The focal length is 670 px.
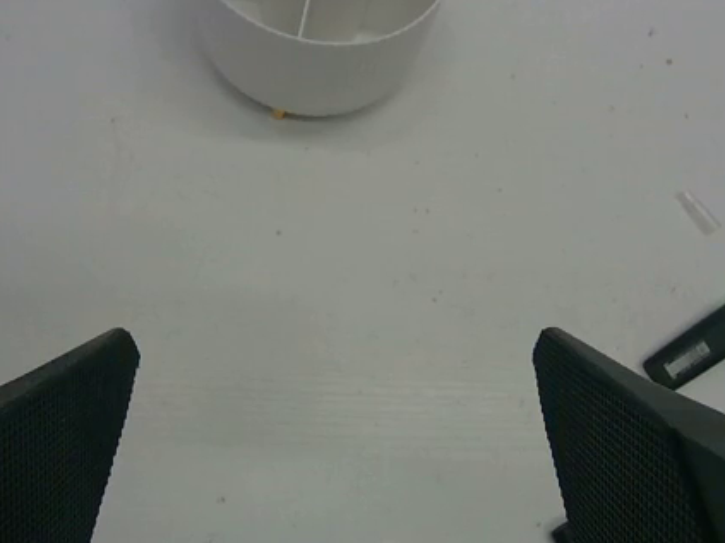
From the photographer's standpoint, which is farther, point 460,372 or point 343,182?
point 343,182

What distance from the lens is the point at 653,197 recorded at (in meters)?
0.455

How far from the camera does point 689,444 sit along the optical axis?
0.083 metres

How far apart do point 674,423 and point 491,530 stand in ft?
0.994

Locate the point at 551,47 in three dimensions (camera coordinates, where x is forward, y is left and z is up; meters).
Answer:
(0.482, -0.137, 0.163)

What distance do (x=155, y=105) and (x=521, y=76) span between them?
0.251 m

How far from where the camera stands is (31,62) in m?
0.412

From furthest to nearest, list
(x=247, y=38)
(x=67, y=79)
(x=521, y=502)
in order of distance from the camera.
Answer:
(x=67, y=79)
(x=521, y=502)
(x=247, y=38)

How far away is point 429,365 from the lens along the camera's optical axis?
39.2cm

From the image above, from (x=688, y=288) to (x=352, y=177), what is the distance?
23.2cm

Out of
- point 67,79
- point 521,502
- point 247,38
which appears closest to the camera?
point 247,38

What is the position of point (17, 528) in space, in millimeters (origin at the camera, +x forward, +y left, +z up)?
(100, 52, -39)

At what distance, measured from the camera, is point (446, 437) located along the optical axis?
0.380 meters

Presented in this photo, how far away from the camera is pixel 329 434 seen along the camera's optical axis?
370mm

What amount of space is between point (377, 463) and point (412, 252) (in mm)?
127

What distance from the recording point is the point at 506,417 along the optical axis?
1.278 ft

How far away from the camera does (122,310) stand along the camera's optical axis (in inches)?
14.69

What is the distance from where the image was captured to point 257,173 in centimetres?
41.3

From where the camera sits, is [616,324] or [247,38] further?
[616,324]

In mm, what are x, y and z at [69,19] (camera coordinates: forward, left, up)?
(426, 189, 162)

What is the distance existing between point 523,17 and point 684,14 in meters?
0.137

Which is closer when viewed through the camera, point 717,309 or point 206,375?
point 206,375

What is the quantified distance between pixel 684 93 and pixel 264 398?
1.230 feet
